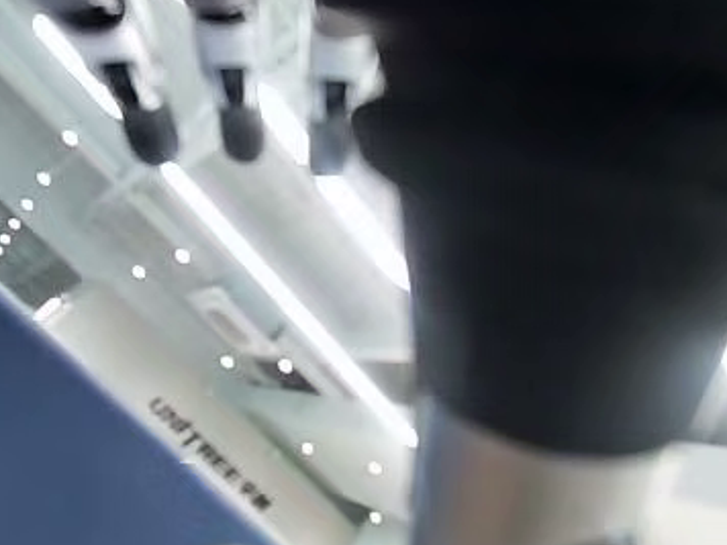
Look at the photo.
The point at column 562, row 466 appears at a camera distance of 7 cm.
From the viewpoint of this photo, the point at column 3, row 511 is 6 cm away.
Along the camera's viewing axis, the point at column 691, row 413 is 7 cm out.
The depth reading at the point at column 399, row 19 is 5 cm.
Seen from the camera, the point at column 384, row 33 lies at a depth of 6 cm.
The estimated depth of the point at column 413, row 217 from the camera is 6 cm.
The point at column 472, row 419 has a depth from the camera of 7 cm.
